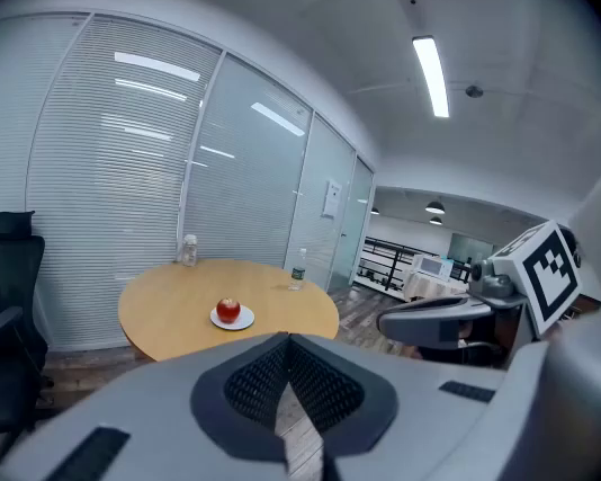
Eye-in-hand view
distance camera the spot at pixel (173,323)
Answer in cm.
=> Its depth is about 39.8 cm.
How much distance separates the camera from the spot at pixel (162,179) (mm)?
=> Roughly 843 mm.
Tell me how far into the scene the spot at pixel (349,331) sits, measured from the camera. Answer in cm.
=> Its depth is about 174.8 cm.
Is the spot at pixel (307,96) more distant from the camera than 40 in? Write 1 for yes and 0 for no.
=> 1
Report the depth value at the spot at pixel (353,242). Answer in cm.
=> It's roughly 317.6 cm from the lens.
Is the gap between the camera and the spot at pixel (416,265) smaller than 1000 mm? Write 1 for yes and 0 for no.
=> 0
